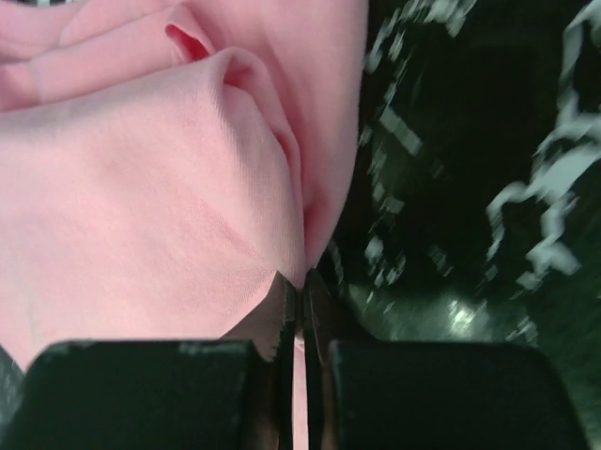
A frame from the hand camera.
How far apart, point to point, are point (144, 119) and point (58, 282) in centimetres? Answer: Around 11.1 cm
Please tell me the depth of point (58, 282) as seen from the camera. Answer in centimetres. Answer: Around 18.6 cm
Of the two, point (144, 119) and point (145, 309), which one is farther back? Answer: Point (145, 309)
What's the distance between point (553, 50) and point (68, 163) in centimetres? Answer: Around 17.2 cm
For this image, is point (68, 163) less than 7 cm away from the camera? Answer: No
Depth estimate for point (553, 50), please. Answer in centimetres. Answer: Around 9.7 cm
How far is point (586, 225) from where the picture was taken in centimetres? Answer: Around 10.8 cm
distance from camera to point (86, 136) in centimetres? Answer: Around 13.9 cm
